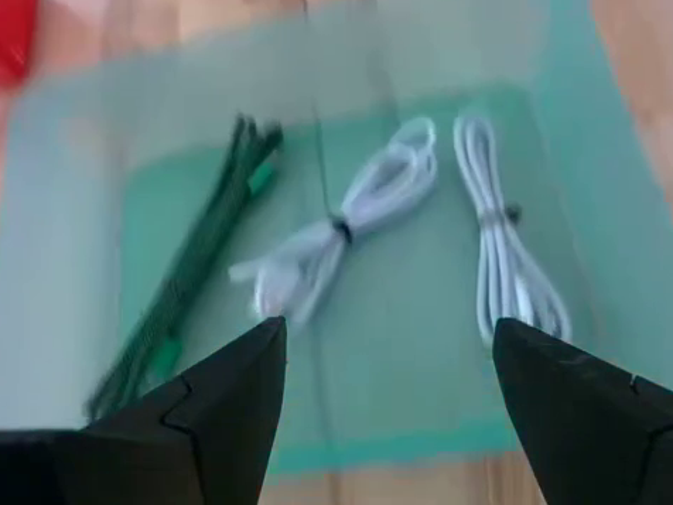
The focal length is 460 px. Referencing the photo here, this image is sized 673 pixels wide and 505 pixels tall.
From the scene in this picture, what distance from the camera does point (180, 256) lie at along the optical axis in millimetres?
237

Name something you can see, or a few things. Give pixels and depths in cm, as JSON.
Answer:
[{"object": "green marker", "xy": [198, 263], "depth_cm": 23.5}]

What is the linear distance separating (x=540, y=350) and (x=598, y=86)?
19.9cm

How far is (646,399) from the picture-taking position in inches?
2.53

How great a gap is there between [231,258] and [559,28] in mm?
215

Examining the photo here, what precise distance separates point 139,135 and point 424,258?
191 mm

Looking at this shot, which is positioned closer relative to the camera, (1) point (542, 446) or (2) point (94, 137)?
(1) point (542, 446)

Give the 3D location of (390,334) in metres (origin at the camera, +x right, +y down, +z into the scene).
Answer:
(0.025, 0.038, 0.211)

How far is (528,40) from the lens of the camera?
9.64 inches

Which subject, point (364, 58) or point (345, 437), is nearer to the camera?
point (345, 437)

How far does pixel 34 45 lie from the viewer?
0.332m

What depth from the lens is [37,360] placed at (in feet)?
0.817

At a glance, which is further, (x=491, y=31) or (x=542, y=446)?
(x=491, y=31)

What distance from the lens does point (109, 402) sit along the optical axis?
21.5 cm

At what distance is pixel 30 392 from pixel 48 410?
1.6cm

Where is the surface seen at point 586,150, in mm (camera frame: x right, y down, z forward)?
(121, -49, 218)

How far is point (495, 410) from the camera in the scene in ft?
0.626

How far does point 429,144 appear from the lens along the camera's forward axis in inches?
8.89
